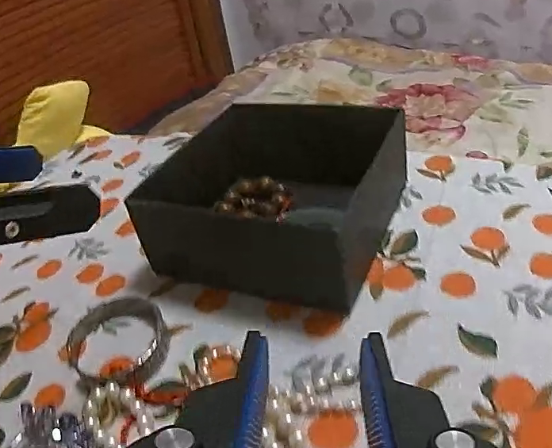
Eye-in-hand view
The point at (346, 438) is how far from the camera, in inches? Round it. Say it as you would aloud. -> Seven inches.
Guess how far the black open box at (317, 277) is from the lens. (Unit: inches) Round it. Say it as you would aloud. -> Nine inches.
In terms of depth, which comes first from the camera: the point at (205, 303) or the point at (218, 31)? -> The point at (205, 303).
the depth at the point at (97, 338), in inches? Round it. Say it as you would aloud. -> Ten inches.
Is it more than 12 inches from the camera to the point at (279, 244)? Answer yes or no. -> No.
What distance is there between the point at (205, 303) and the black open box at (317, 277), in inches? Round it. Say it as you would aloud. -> Three inches.
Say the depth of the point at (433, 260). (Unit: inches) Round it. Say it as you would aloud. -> Ten inches.
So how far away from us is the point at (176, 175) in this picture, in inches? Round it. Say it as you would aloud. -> Twelve inches.
